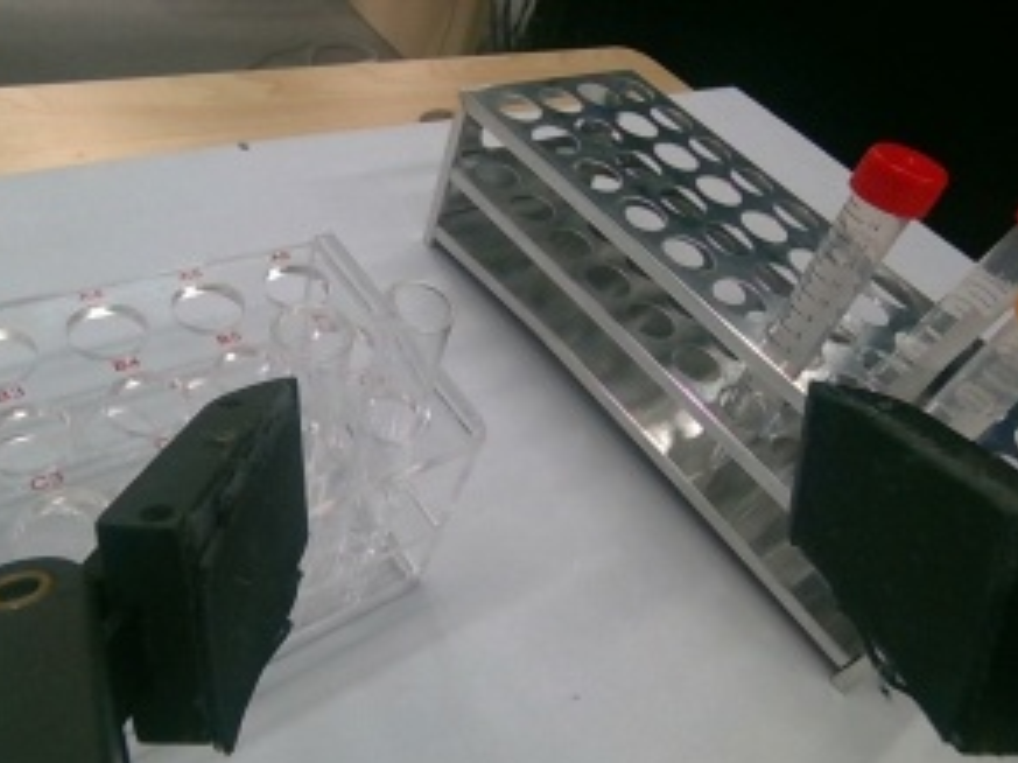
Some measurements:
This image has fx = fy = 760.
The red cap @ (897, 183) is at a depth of 19cm.
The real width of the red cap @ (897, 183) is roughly 2cm.
